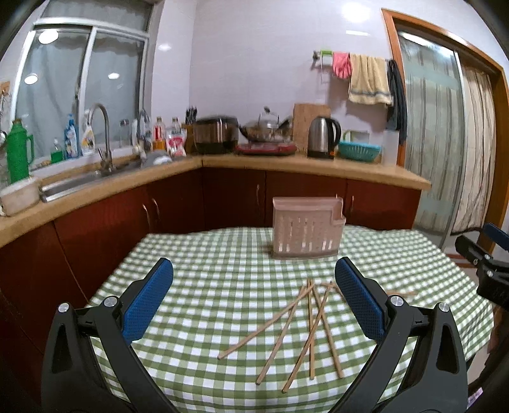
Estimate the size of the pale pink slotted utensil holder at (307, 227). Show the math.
Physical span ≈ 15.4 cm
Edges: (308, 197), (309, 257)
Span in the image = √((309 − 308)² + (257 − 197)²) = 60 px
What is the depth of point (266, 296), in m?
0.365
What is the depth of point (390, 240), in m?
0.541
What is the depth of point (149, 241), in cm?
55.0
